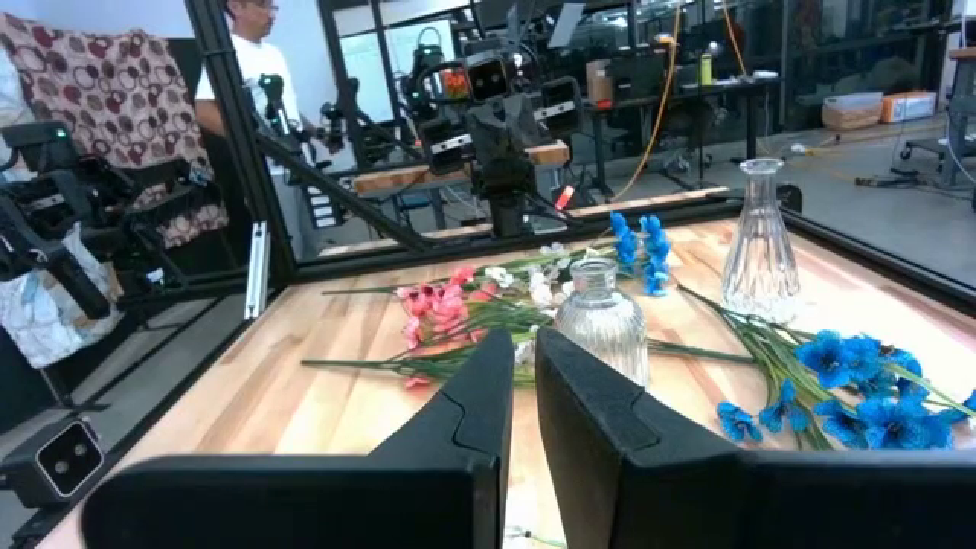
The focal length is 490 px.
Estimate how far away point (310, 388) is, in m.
0.411
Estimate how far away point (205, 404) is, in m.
0.410
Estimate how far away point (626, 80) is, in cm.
221.7
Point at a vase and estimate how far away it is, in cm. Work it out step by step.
Position in the image: (760, 279)
Opposite edges: (760, 159), (760, 316)
Apparent size = 316 − 159 = 157 px
True size ≈ 12.6 cm
Distance from the camera = focal length × true size ÷ apparent size = 490 × 12.6 ÷ 157 = 39.3 cm
